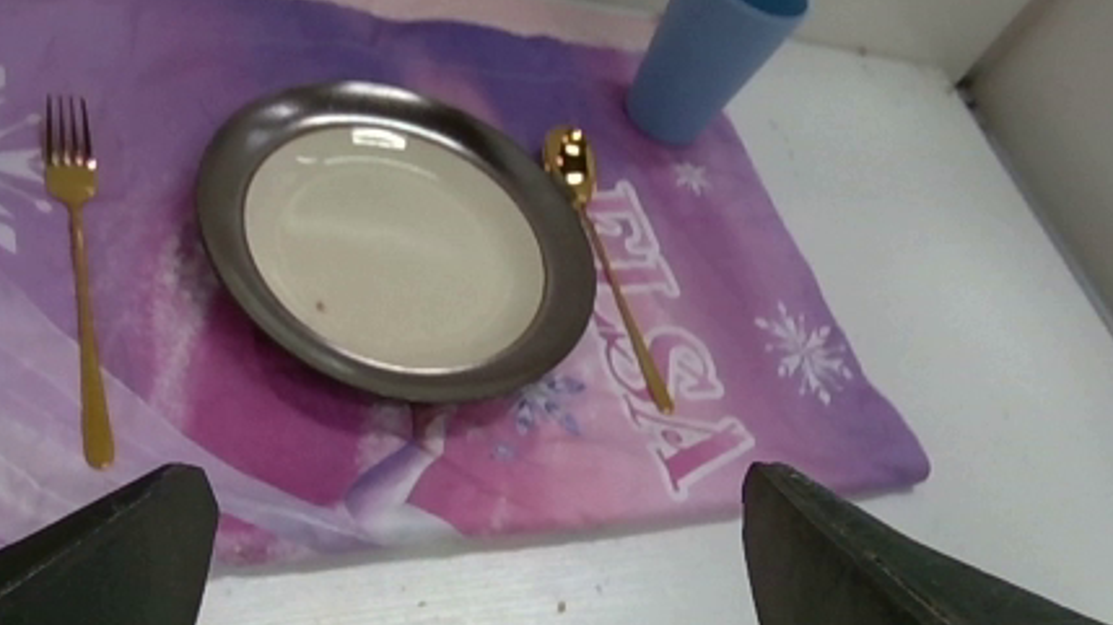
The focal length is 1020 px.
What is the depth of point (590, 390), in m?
0.565
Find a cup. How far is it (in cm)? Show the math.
Pixel: (738, 6)
Edges: (659, 18), (756, 67)
Size in the image = √((756 - 659)² + (67 - 18)²) = 109 px
Real size ≈ 7.2 cm
Distance = focal length × real size / size in the image = 1020 × 7.2 / 109 = 67.4 cm
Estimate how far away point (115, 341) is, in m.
0.469
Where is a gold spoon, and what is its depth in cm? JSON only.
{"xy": [569, 156], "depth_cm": 64.9}
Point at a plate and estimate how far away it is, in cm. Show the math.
Pixel: (390, 239)
Edges: (208, 150), (579, 335)
Size in the image = √((579 - 208)² + (335 - 150)²) = 415 px
Real size ≈ 21.8 cm
Distance = focal length × real size / size in the image = 1020 × 21.8 / 415 = 53.6 cm
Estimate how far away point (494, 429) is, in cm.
52.2
